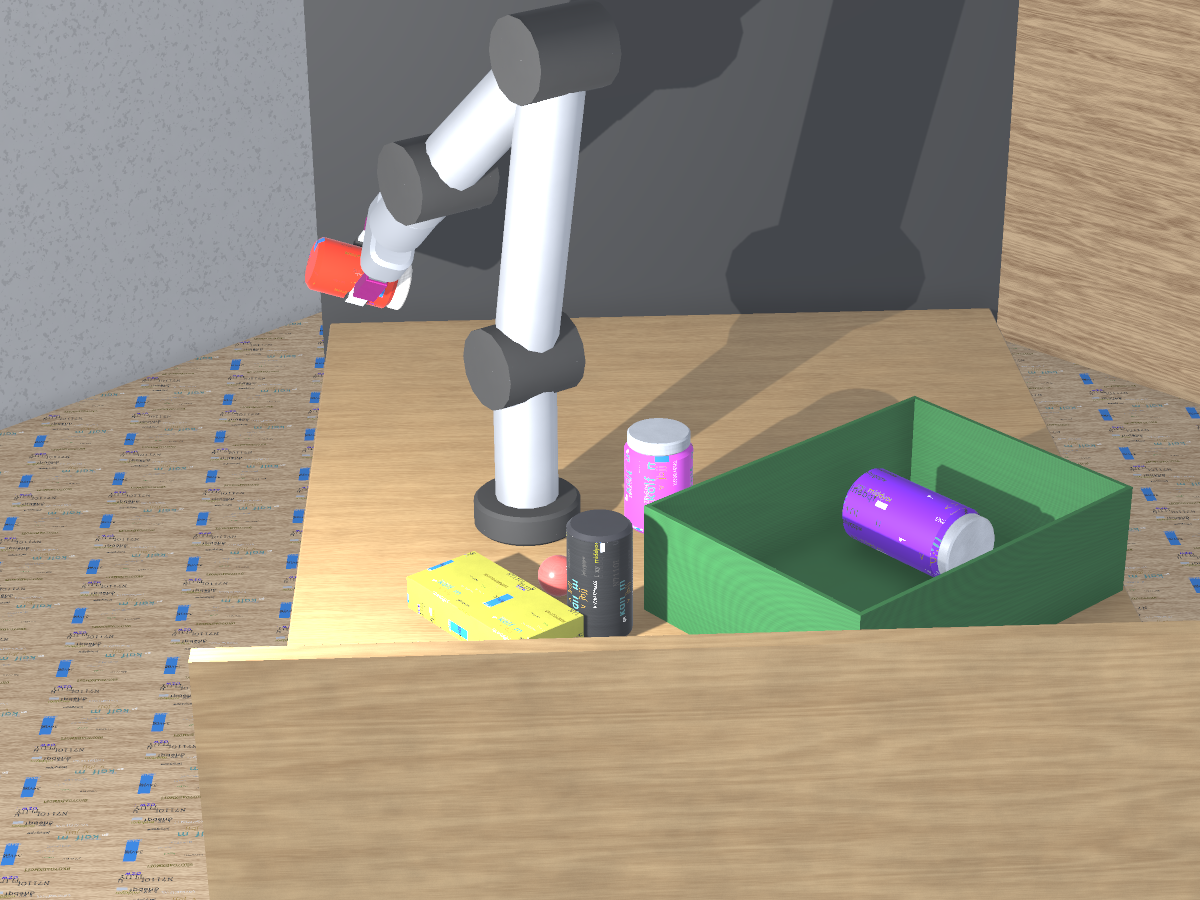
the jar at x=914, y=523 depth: 2.58 metres.
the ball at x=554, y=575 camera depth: 2.56 metres.
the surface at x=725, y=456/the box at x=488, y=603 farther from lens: The surface at x=725, y=456.
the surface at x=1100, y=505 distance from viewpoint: 2.51 metres.
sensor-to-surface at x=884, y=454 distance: 2.73 metres.
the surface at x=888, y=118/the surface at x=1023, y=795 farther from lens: The surface at x=888, y=118.
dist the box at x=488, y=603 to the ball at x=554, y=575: 0.09 metres.
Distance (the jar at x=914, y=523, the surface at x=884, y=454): 0.17 metres.
